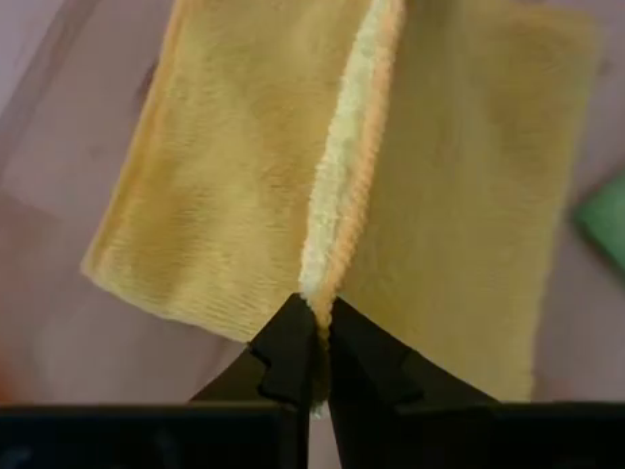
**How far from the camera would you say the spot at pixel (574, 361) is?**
~0.180 m

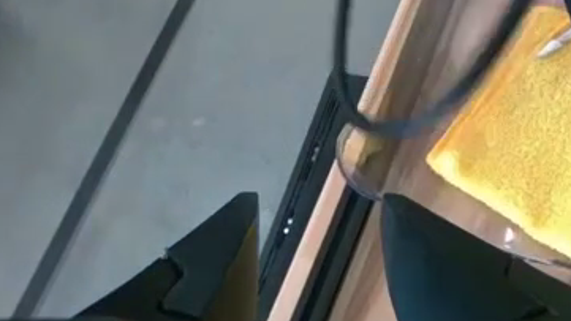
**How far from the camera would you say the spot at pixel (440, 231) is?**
~0.086 m

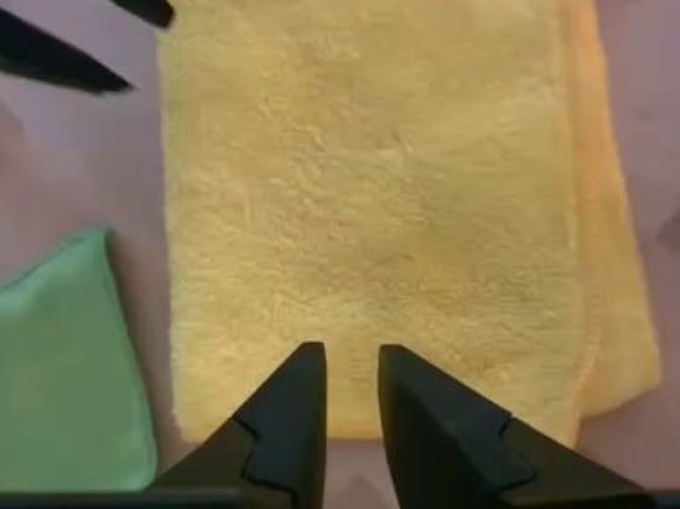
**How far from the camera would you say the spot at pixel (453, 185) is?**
~0.183 m

